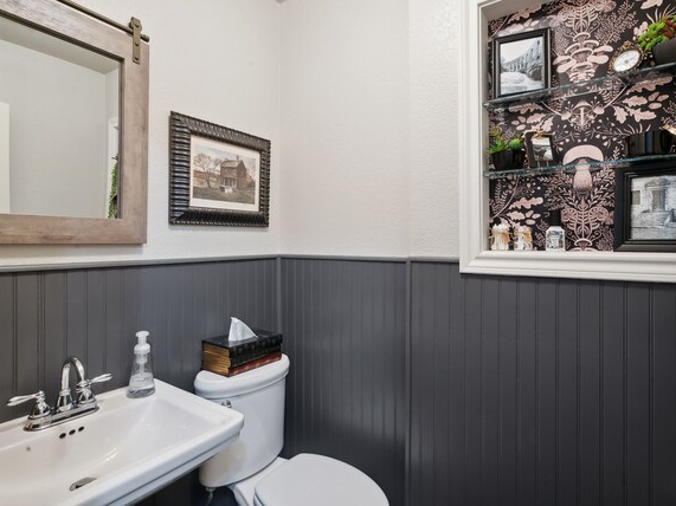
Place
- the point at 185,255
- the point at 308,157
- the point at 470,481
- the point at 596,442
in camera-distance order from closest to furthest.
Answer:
the point at 596,442 → the point at 470,481 → the point at 185,255 → the point at 308,157

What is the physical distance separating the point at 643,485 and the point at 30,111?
2.08m

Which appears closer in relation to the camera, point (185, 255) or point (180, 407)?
point (180, 407)

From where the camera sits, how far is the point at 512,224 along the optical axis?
1.27 metres

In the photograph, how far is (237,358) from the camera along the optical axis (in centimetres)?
143

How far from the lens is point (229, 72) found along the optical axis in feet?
5.35

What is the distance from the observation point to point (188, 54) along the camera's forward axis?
4.84 ft

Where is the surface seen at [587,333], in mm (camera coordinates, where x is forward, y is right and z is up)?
(1048, 752, -244)

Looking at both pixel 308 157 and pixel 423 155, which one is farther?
pixel 308 157

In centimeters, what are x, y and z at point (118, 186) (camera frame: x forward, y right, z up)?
(126, -74, 23)

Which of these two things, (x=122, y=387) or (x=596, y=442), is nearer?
(x=596, y=442)

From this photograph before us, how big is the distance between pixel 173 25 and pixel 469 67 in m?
1.13

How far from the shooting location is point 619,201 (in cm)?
105

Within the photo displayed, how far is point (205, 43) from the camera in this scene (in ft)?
5.03

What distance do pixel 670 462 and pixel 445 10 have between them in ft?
5.18

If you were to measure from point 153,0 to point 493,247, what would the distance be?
1.53m

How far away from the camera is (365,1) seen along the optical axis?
1593mm

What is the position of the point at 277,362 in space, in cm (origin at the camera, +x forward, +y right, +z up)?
(158, -26, -48)

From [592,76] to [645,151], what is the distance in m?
0.31

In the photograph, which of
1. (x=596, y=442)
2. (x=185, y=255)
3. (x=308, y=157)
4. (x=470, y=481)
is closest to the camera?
(x=596, y=442)

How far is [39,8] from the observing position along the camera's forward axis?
3.57ft

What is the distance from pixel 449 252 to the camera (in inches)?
50.9

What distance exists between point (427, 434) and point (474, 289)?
582 mm
